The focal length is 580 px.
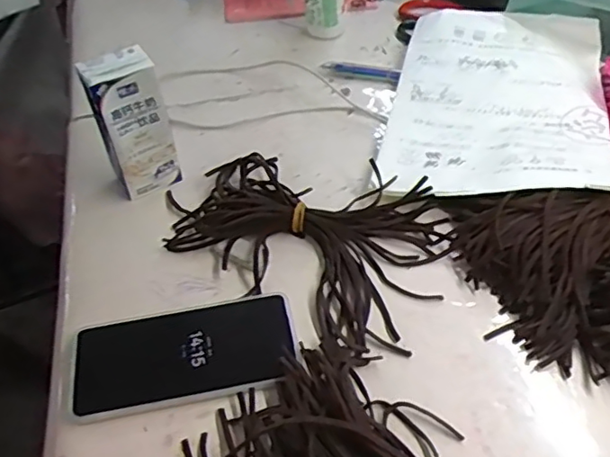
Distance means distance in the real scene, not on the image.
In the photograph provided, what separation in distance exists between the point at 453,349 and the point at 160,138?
30.8cm

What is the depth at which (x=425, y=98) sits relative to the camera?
2.029ft

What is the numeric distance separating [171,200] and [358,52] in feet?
1.027

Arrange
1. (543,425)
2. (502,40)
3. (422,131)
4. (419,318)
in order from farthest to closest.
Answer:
(502,40) → (422,131) → (419,318) → (543,425)

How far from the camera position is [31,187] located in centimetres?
115.8

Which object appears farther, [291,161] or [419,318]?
[291,161]

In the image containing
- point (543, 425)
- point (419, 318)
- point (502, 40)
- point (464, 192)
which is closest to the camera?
point (543, 425)

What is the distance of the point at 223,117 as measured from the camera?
2.084ft

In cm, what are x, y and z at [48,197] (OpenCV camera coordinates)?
(-50.6, -6.1, 115.0)

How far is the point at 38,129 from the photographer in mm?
1119

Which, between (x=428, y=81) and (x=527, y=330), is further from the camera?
(x=428, y=81)

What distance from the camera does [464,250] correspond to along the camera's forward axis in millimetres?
480

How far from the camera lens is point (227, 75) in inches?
26.77

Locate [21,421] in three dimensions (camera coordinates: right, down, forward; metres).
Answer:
(-0.542, 0.368, 1.114)

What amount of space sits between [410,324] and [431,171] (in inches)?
6.21

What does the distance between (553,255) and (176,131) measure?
382mm

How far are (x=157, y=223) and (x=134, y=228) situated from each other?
21 millimetres

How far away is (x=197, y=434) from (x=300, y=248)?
0.179 metres

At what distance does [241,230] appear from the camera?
50.2 centimetres

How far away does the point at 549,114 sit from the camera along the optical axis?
1.915 ft

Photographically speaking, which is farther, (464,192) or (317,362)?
(464,192)

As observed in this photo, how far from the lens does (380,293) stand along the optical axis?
1.537ft

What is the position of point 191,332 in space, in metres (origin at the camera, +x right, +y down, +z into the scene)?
(-0.088, 0.080, 0.449)
